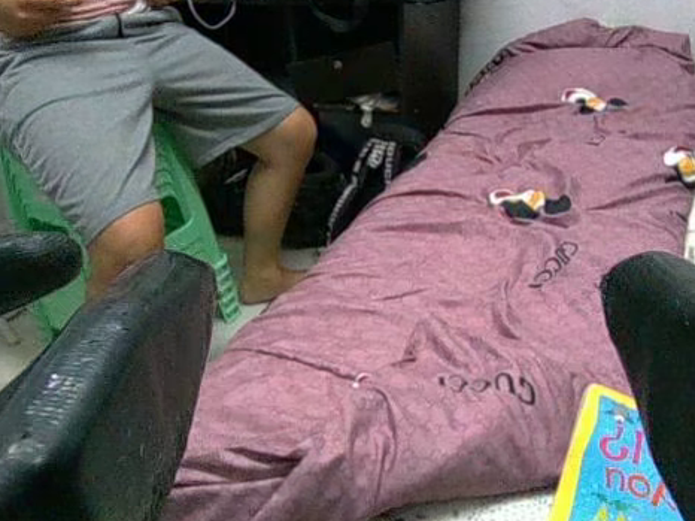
Out of the spot at pixel (224, 127) and the spot at pixel (61, 191), the one further from the camera is the spot at pixel (224, 127).
Looking through the camera, the spot at pixel (624, 308) is about 9.7 cm away.
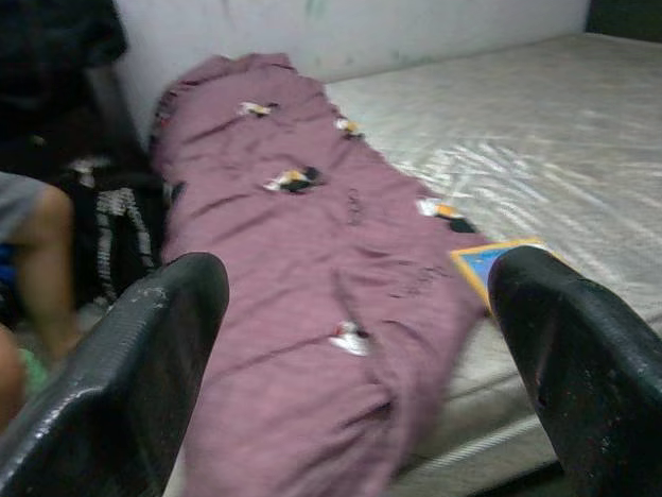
Out of the spot at pixel (340, 177) and the spot at pixel (114, 314), the one further from the camera is the spot at pixel (340, 177).
Looking through the camera, the spot at pixel (370, 469) is about 39.9 cm away.
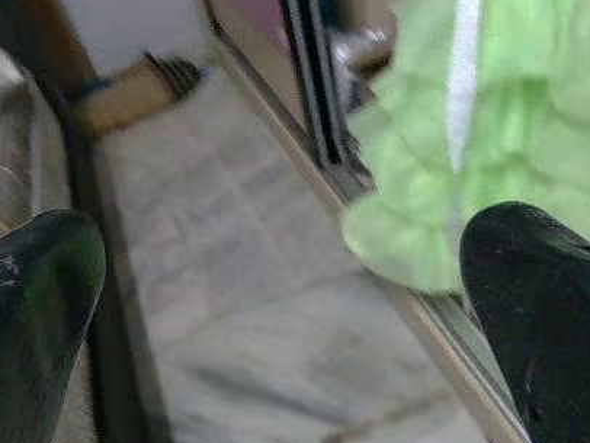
Out of the spot at pixel (361, 286) and the spot at pixel (436, 349), the one further from the camera is the spot at pixel (361, 286).
Looking through the camera, the spot at pixel (294, 233) is about 116.5 cm away.
